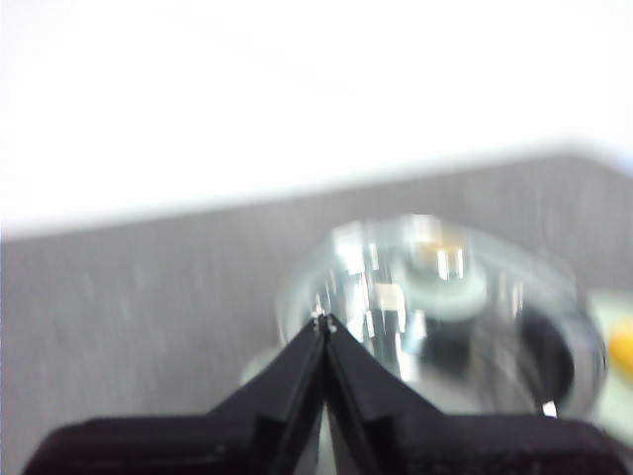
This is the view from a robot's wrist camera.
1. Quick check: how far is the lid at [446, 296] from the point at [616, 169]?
766 mm or so.
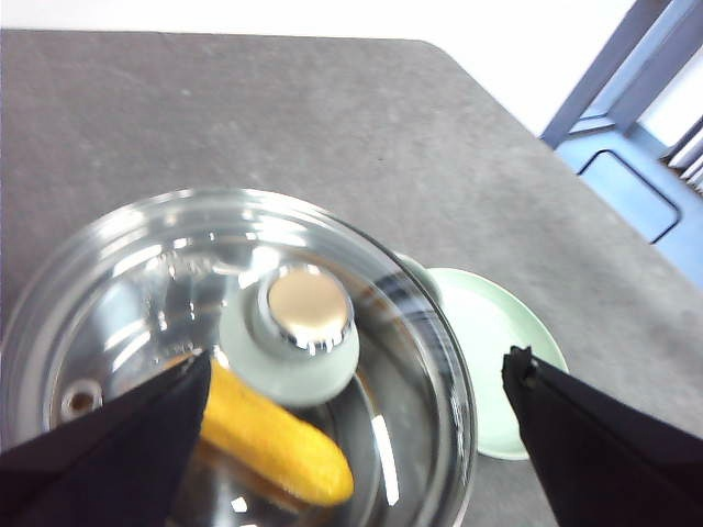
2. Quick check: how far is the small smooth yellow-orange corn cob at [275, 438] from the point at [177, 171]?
354 mm or so.
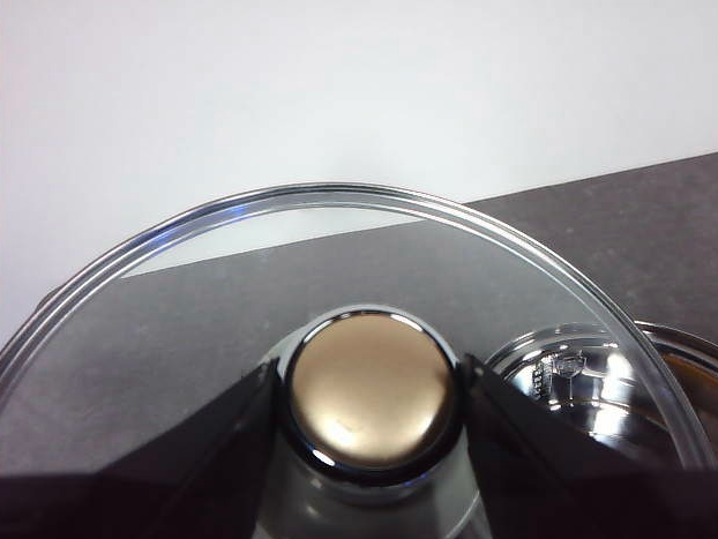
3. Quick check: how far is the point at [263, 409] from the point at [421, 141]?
734 mm or so.
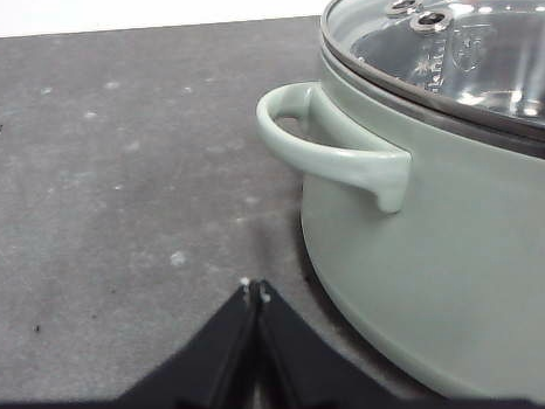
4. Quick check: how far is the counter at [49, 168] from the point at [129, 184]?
71 mm or so.
